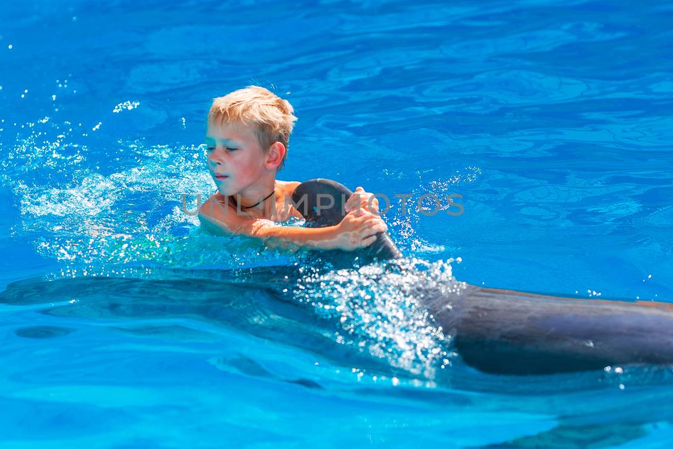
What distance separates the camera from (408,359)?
25.6ft

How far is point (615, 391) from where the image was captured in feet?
23.5

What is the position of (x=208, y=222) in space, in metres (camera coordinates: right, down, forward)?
(-0.61, -0.01, 9.98)

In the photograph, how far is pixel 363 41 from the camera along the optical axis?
50.9 ft

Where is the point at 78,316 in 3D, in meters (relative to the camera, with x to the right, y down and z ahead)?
(-1.08, 0.38, 8.72)

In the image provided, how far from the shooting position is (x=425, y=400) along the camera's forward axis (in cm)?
735

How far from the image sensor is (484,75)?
14.2 meters

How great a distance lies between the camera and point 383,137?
1280cm

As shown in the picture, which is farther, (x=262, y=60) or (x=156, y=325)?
(x=262, y=60)

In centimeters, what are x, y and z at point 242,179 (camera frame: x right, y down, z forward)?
(-43, -21, 968)

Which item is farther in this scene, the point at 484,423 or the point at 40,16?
the point at 40,16

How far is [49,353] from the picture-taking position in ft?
26.8

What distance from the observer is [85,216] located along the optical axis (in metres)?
11.1

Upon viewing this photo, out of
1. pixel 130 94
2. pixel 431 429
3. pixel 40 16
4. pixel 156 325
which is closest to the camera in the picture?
pixel 431 429

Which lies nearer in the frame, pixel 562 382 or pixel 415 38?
pixel 562 382

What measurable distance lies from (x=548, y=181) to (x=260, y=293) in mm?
3046

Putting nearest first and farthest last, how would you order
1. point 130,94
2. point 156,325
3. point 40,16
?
point 156,325 < point 130,94 < point 40,16

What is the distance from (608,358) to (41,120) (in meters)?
7.14

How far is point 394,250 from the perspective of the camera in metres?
8.75

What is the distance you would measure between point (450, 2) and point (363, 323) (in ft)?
28.7

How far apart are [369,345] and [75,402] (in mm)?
1223

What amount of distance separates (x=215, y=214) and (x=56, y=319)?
141cm

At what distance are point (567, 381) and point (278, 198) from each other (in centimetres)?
315
